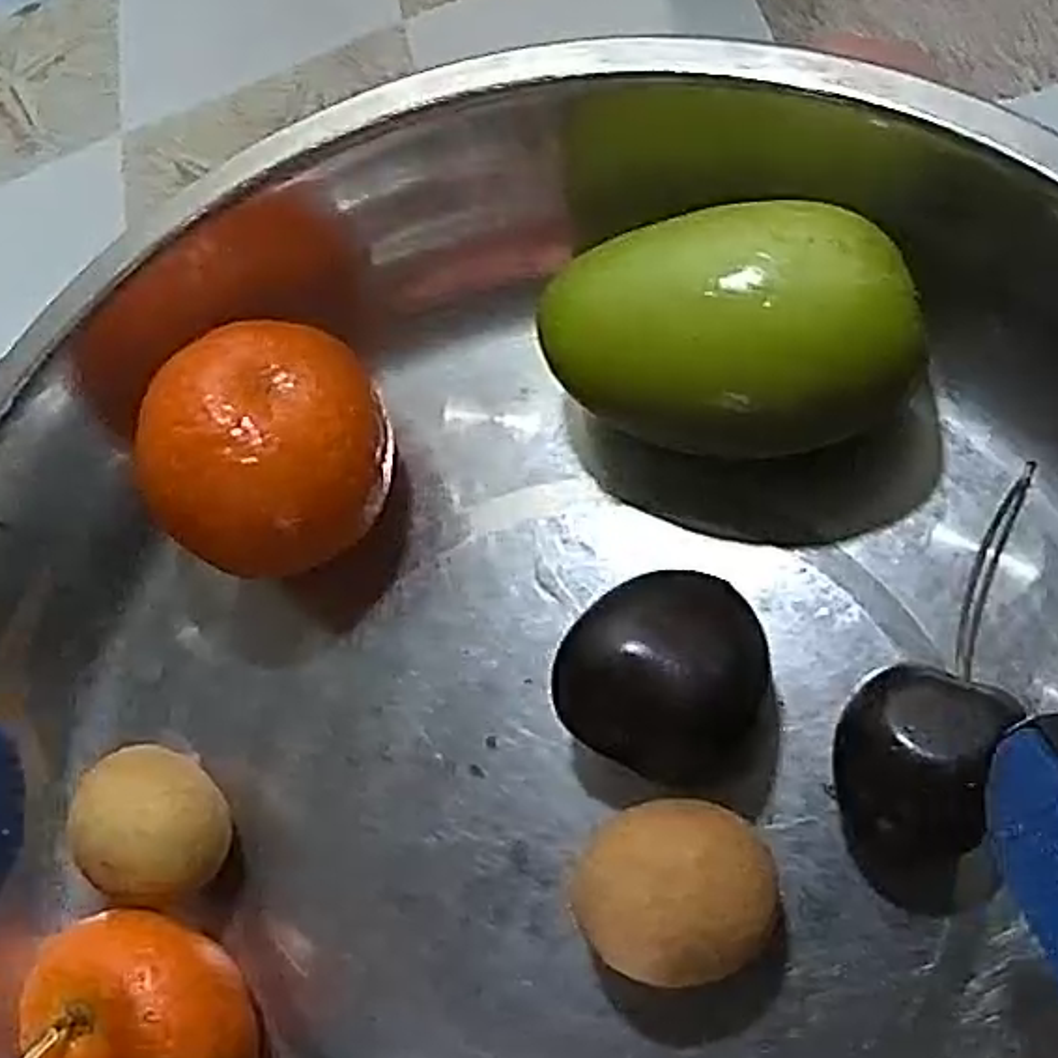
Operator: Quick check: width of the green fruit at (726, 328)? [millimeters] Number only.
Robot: 35
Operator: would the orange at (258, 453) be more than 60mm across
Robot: no
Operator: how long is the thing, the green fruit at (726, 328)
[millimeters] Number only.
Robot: 53
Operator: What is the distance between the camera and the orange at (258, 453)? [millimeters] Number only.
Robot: 164
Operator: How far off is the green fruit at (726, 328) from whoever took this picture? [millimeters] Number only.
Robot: 151
